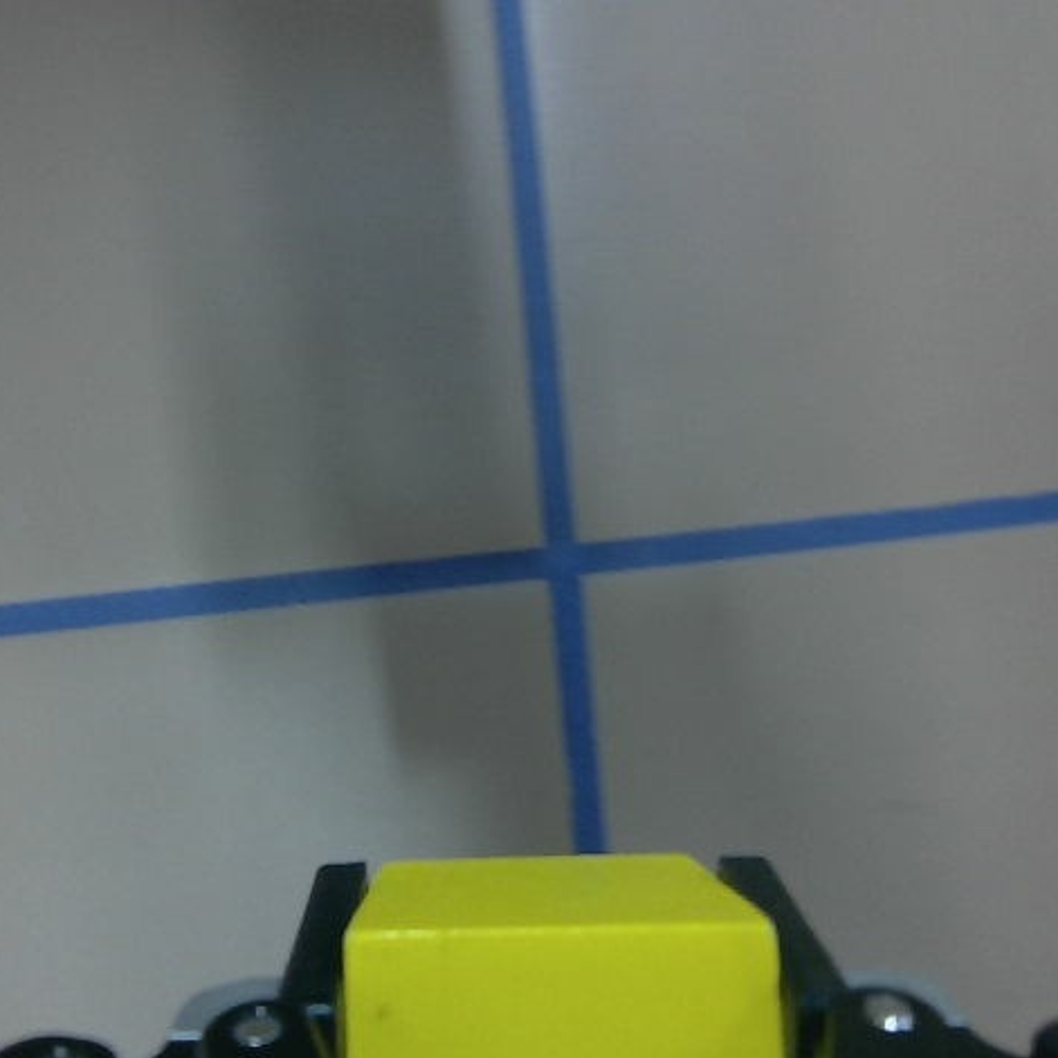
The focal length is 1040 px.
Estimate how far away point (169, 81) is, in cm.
32.1
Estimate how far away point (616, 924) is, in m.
0.131
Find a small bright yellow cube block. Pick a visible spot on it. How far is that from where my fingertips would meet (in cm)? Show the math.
Where the fingertips would meet: pixel (540, 916), depth ≈ 16.0 cm
Small bright yellow cube block: pixel (506, 967), depth ≈ 12.9 cm
Forward = object depth − fingertip depth = 12.9 − 16.0 = -3.1 cm
Right of the fingertips ≈ -0.7 cm
Down from the fingertips ≈ -0.5 cm
Straight-line distance = √(forward² + right² + down²) = √((-3.1)² + (-0.7)² + (-0.5)²) = 3.2 cm
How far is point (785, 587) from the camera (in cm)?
31.8
